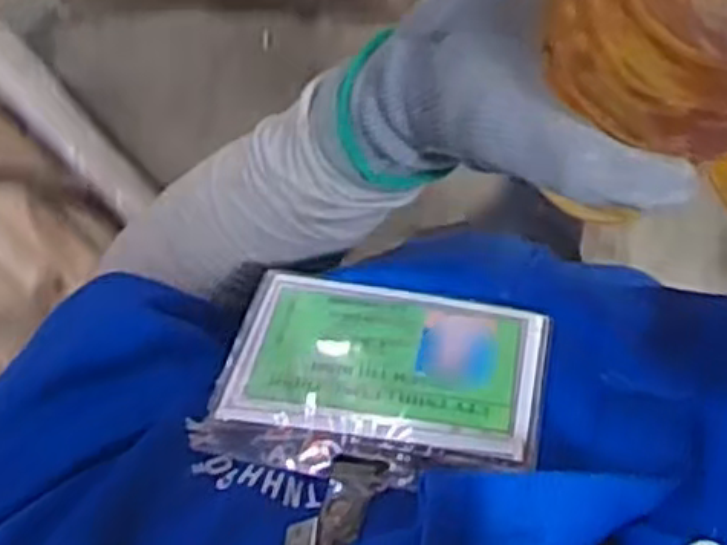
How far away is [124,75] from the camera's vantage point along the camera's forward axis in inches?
59.94

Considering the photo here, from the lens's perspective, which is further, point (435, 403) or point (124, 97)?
point (124, 97)

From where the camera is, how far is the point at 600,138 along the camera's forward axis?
245 mm

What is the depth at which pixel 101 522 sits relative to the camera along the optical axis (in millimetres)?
276

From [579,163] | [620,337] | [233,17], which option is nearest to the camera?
[579,163]

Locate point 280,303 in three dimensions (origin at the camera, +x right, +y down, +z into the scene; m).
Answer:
(-0.028, 0.011, 0.352)

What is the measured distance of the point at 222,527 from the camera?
283 millimetres

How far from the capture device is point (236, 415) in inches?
12.56

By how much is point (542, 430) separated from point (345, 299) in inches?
3.30

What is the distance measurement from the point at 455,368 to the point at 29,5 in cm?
131.9

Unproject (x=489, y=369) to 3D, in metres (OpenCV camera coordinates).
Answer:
(0.041, 0.032, 0.331)

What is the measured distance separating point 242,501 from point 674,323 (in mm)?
168

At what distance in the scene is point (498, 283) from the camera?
36.8 centimetres

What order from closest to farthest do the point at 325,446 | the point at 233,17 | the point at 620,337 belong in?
the point at 325,446
the point at 620,337
the point at 233,17

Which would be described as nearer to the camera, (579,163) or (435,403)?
(579,163)

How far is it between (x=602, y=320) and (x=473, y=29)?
0.126 meters

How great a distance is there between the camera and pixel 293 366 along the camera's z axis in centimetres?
33.3

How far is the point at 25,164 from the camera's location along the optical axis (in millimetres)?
1219

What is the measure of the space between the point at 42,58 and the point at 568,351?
131.8cm

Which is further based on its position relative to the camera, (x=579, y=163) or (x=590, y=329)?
(x=590, y=329)

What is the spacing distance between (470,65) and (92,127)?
4.334 ft

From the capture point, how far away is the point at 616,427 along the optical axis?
0.315m

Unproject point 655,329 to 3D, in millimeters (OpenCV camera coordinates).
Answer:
(103, 20, 356)
